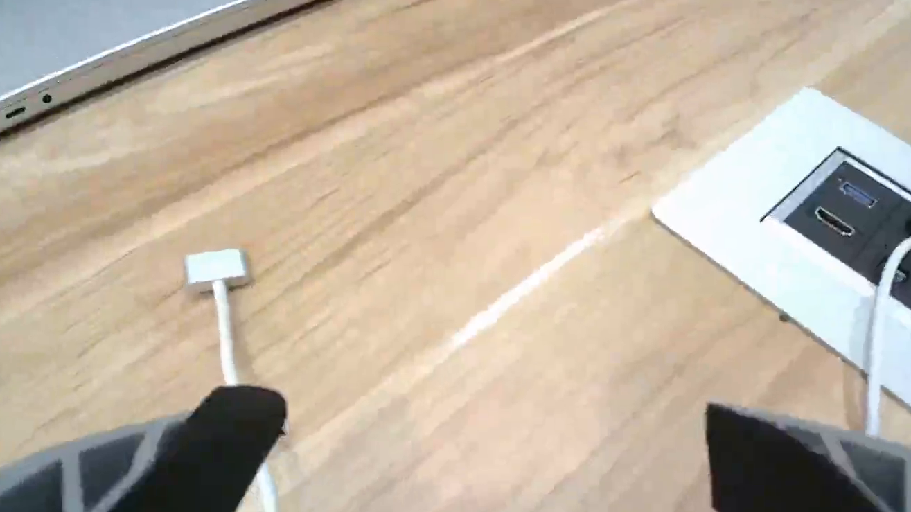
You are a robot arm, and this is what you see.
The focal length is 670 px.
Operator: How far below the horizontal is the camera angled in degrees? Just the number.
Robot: 50
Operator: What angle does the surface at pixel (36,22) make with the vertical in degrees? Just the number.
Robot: 89
